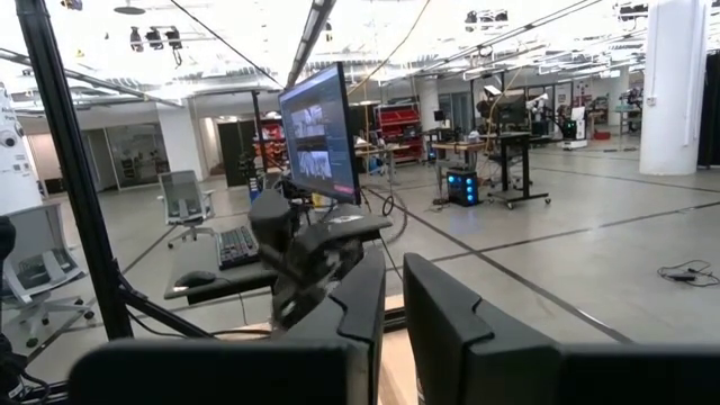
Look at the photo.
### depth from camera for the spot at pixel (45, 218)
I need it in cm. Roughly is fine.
302 centimetres

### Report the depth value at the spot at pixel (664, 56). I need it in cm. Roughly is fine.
551 centimetres

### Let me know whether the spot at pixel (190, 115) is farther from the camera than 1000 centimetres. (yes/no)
no

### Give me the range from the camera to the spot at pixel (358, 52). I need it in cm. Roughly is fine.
595 centimetres

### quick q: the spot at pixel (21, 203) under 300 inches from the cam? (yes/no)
yes

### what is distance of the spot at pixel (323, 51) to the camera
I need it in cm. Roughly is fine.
583 centimetres

